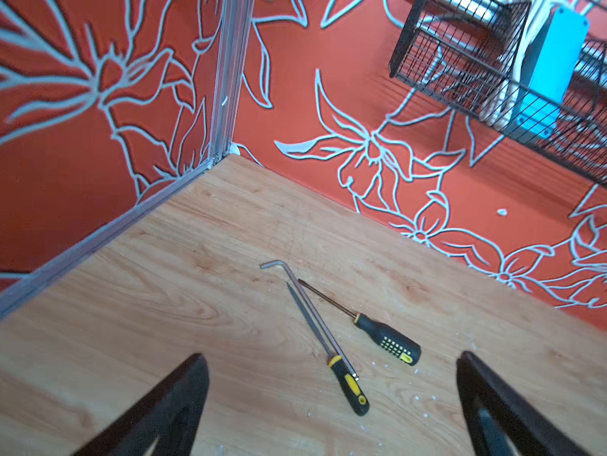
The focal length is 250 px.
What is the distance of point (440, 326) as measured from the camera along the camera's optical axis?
16.09 inches

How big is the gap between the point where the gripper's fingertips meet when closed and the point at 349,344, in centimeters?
26.8

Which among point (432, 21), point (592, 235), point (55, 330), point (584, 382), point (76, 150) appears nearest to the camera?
point (55, 330)

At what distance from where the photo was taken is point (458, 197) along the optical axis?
1.714 feet

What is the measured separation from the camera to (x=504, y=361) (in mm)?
396

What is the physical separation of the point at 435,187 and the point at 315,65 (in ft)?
1.11

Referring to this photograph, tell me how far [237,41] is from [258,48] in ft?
0.12

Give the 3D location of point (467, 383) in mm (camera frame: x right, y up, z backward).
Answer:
(56, -49, -83)

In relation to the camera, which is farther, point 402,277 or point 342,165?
point 342,165

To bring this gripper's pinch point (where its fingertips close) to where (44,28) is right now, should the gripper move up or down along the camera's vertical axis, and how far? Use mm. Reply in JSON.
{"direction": "up", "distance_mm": 211}

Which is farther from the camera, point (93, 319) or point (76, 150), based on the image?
point (76, 150)

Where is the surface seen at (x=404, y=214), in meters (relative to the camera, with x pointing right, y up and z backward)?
(0.241, 0.031, -0.577)

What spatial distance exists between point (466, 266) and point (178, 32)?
26.82 inches

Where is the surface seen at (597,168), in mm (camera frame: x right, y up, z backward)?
(535, 100, -404)

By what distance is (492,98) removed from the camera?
1.015 ft

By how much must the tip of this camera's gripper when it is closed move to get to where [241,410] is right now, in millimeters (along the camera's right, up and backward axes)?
(-67, -116, -164)

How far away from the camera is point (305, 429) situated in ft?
0.86

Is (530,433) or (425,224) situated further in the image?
(425,224)

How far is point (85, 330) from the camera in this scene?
272mm

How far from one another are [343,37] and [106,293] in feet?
1.62

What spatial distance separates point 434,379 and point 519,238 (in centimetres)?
40.0

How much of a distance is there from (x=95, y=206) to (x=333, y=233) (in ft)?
1.18

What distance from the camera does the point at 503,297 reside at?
51.9cm

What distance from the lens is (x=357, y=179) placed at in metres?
0.57

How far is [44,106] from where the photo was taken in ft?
0.89

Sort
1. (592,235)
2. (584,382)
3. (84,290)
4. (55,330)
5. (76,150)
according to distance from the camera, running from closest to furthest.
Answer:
(55,330) → (84,290) → (76,150) → (584,382) → (592,235)

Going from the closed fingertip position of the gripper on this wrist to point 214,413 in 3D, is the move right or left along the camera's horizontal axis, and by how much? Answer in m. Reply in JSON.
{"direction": "left", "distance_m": 0.090}
